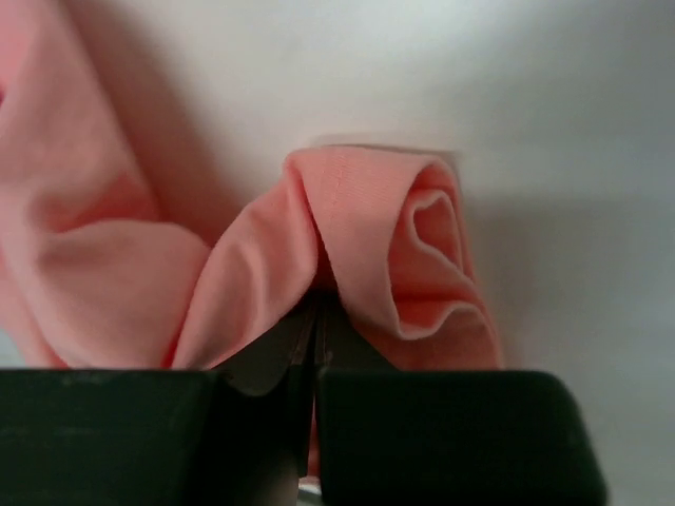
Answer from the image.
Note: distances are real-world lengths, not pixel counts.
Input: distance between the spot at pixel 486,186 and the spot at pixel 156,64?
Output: roughly 99 mm
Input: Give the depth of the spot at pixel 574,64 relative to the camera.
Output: roughly 83 mm
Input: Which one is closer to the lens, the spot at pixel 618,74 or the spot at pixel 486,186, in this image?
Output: the spot at pixel 618,74
